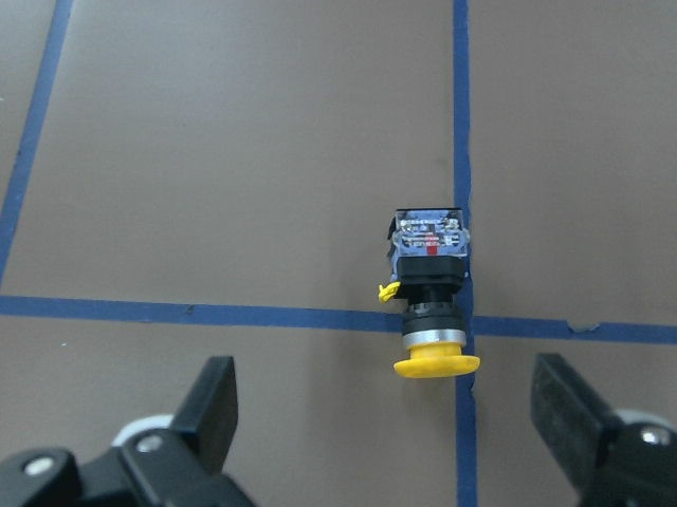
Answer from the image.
Looking through the camera, pixel (189, 313) is about 251 mm away.
The distance from the camera to pixel (598, 30) is 316 mm.
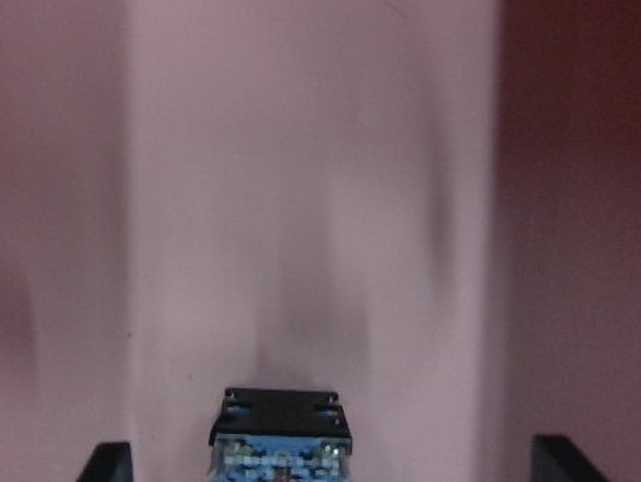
Looking through the camera, pixel (203, 85) is about 169 mm away.
The distance from the camera to pixel (503, 19) is 172 mm.
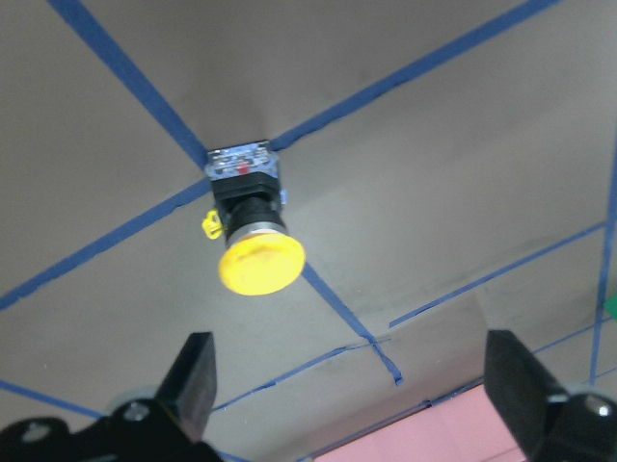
Looking through the camera, pixel (413, 42) is about 263 mm away.
The distance from the camera to pixel (222, 391) is 450 mm.
